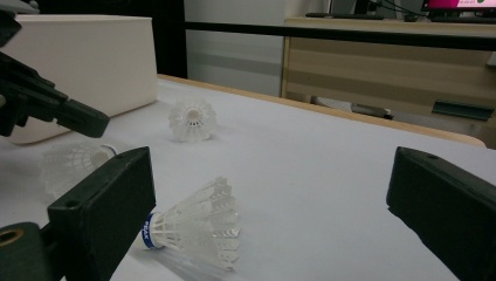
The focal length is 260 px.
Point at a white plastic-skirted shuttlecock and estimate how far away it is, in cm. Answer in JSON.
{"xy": [73, 159], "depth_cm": 23.7}
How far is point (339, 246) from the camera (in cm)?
19.7
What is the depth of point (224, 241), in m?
0.198
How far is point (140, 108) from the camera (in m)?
0.458
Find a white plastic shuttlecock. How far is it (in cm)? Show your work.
Location: (192, 117)
Opposite edges: (170, 120), (215, 120)
Apparent span = 215 - 170 = 45 px
Real span ~ 6.1 cm
Distance = focal length * real span / apparent span = 260 * 6.1 / 45 = 35.2 cm
